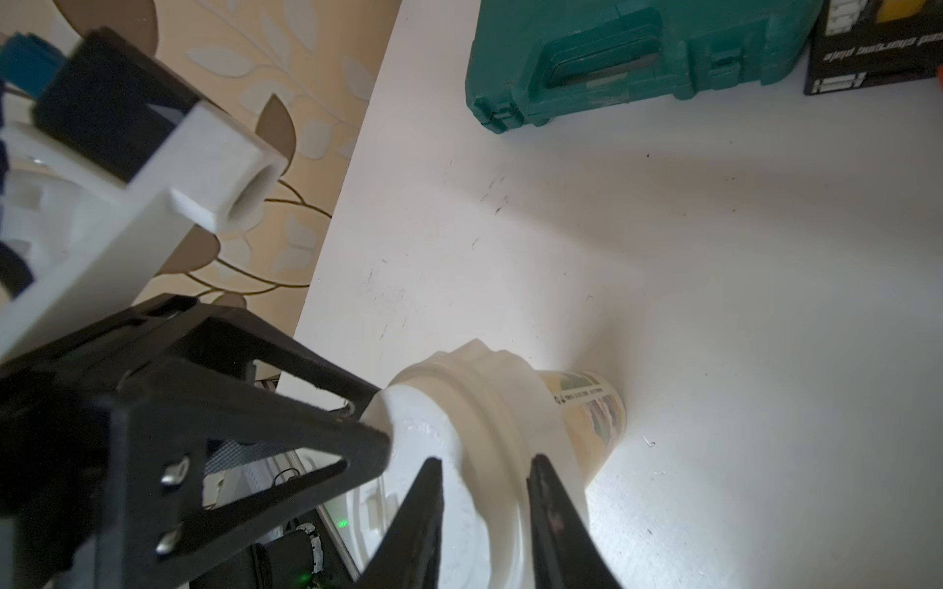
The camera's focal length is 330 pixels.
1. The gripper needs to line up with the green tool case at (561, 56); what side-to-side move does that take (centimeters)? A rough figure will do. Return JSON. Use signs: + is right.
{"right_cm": 7}
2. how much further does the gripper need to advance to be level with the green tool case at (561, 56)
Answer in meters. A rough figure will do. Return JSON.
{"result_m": 0.27}
